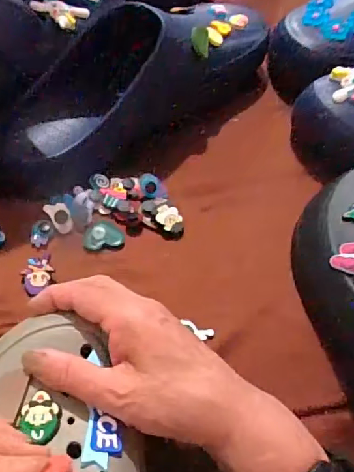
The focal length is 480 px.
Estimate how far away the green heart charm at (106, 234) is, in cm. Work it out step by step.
Opposite edges: (83, 236), (125, 236)
True size ≈ 3.4 cm
Size in the image = 125 - 83 = 42 px
Depth = focal length · true size / size in the image = 480 · 3.4 / 42 = 38.9 cm
